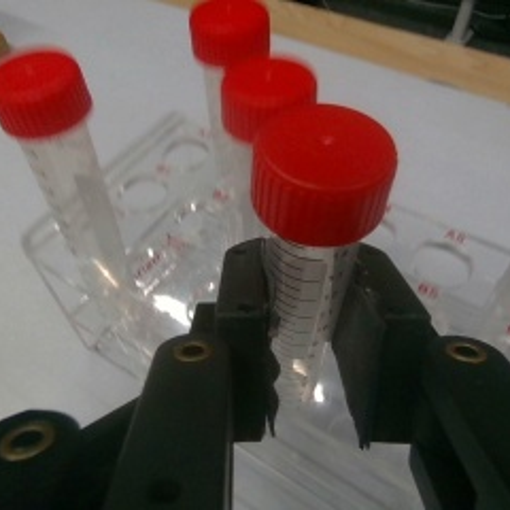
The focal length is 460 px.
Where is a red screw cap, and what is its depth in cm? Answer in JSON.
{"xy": [37, 90], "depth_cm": 9.6}
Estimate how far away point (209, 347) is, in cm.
7.1
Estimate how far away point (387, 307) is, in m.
0.074
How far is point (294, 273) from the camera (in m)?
0.076
